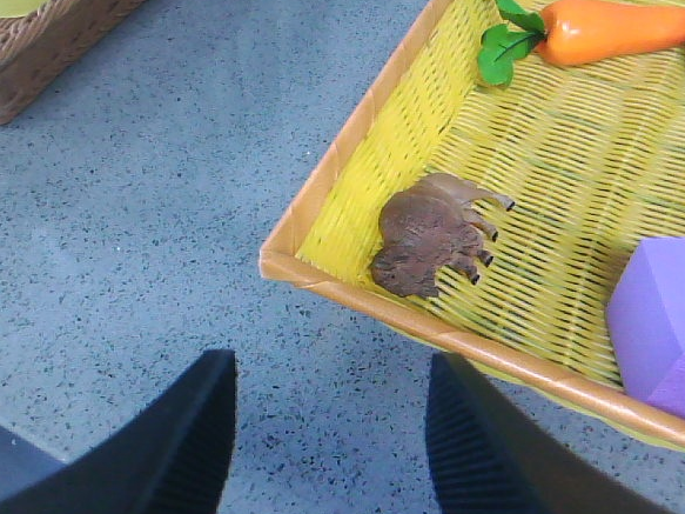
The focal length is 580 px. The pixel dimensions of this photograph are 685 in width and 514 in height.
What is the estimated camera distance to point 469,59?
0.383 m

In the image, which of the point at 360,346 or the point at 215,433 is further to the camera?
the point at 360,346

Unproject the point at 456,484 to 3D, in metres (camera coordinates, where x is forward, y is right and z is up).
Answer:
(0.077, 0.015, -0.030)

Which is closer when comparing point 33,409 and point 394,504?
point 394,504

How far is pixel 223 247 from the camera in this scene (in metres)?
0.336

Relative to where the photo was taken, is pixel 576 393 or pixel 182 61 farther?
pixel 182 61

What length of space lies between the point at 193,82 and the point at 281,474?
0.277 m

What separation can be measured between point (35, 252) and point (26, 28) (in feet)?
0.497

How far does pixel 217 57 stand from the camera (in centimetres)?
42.5

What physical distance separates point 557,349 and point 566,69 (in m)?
0.220

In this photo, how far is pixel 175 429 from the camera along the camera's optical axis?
8.1cm

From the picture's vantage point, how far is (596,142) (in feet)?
1.224

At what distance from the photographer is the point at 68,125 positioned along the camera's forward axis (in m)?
0.386

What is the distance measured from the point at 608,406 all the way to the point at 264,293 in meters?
0.179

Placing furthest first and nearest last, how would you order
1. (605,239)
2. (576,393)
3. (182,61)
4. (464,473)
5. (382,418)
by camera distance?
(182,61)
(605,239)
(382,418)
(576,393)
(464,473)

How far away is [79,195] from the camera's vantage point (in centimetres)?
35.5

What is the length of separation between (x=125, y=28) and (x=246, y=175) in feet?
0.576

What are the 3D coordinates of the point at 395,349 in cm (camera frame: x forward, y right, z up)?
(30.2, 2.7, -4.8)

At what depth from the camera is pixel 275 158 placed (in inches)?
14.77

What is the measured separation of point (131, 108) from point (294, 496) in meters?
0.277

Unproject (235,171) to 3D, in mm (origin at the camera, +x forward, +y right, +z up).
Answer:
(368, -68, 55)

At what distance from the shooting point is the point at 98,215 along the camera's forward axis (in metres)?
0.348

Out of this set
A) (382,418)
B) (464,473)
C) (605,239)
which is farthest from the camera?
(605,239)
